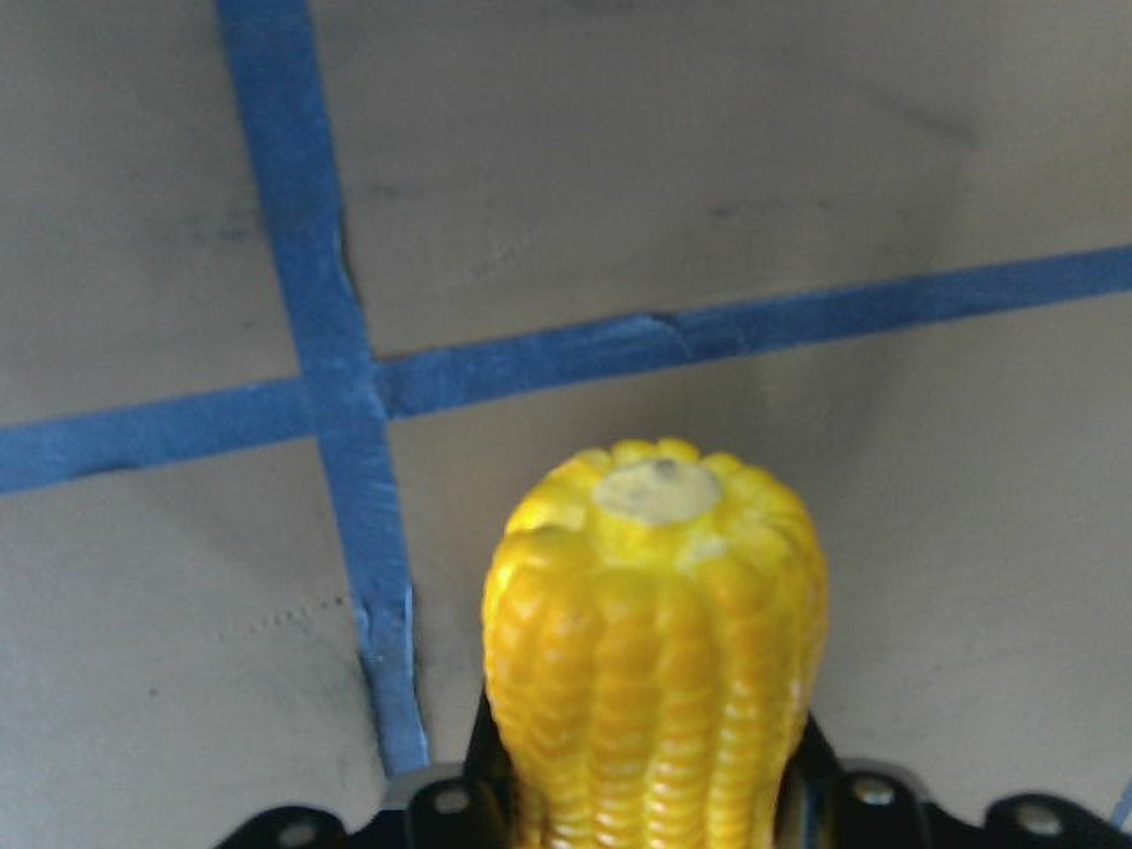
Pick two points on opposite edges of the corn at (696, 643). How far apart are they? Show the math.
Real size ≈ 4.8 cm
Endpoints: (485, 643), (821, 643)
Size in the image = 821 − 485 = 336 px
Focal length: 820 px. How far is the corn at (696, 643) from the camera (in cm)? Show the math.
Distance from the camera = focal length × real size ÷ size in the image = 820 × 4.8 ÷ 336 = 11.7 cm
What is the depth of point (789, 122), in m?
0.121
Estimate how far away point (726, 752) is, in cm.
11.3
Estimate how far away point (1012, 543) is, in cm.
19.0
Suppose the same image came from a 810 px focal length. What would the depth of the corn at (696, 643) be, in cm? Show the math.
Distance from the camera = focal length × real size ÷ size in the image = 810 × 4.8 ÷ 336 = 11.6 cm
